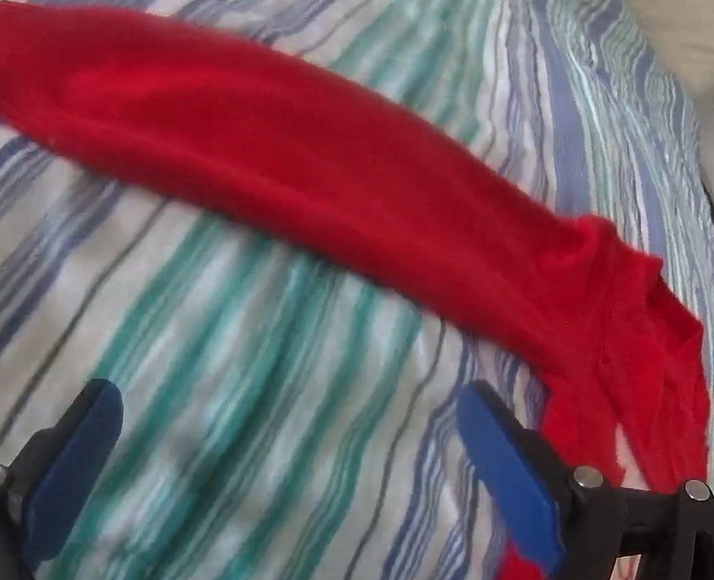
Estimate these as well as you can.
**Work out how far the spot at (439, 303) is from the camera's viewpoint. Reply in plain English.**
The range from the camera to the spot at (439, 303) is 18.6 cm.

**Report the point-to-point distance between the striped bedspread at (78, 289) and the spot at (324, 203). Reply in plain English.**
Measured point to point, the striped bedspread at (78, 289) and the spot at (324, 203) are 9.5 cm apart.

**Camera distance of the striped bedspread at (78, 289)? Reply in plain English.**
The striped bedspread at (78, 289) has a depth from the camera of 10.9 cm.

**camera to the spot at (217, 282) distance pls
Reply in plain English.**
Looking through the camera, the spot at (217, 282) is about 13.4 cm away.

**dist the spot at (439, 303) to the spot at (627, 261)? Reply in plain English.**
The direct distance between the spot at (439, 303) and the spot at (627, 261) works out to 23.4 cm.

